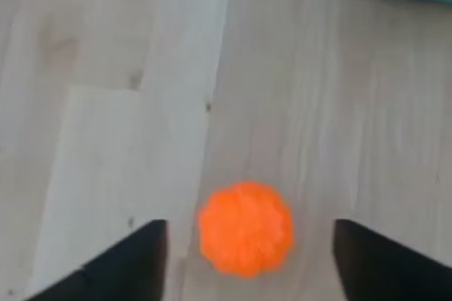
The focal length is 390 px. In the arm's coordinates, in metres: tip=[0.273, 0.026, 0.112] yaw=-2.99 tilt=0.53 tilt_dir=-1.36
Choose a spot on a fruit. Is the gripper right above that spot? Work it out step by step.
Fruit: pixel (244, 229)
Where the gripper would land: (245, 241)
Error right in the image ≈ 0.000 m
Error up in the image ≈ 0.007 m
Image right, in the arm's axes = (cos(yaw), sin(yaw)) = (cos(-2.99), sin(-2.99)) = (-0.989, -0.151)
Image up, in the arm's axes = (-sin(yaw), cos(yaw)) = (0.151, -0.989)
Move = error right × image right + error up × image up = 0.000 × (-0.989, -0.151) + 0.007 × (0.151, -0.989) = (0.001, -0.007) m
Target = tip + move = (0.273, 0.026) + (0.001, -0.007) = (0.274, 0.019) m
Distance to move = √(0.001² + (-0.007)²) = 0.007 m
Lined up (within 0.02 m)? 0.007 < 0.02, so yes
